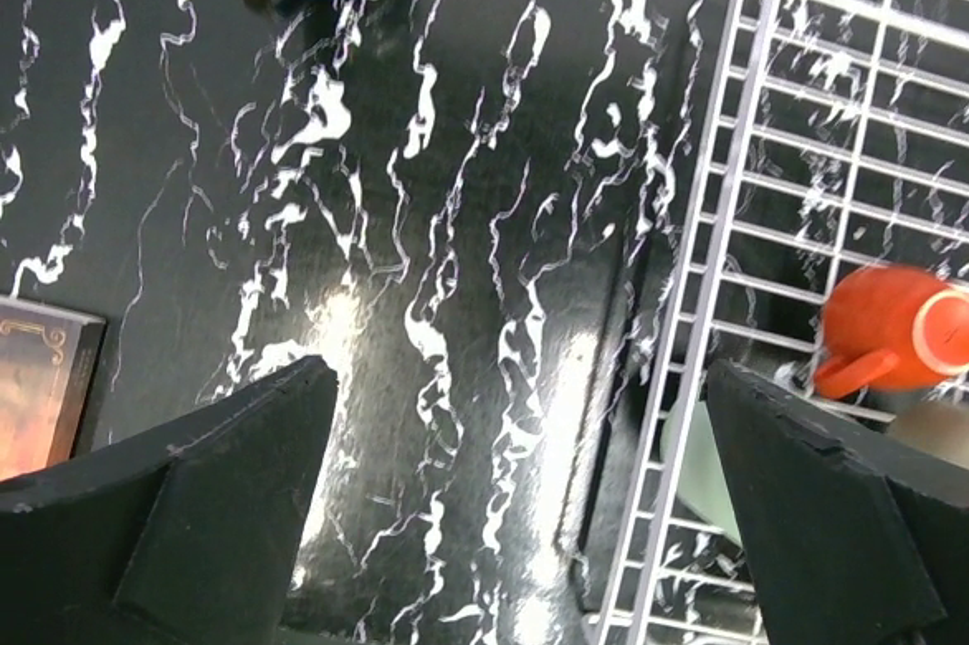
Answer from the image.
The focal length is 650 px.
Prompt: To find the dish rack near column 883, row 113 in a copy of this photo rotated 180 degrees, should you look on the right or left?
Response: Left.

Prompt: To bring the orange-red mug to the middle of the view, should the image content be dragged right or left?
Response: Left.

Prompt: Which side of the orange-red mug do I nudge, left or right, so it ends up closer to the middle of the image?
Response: Right.

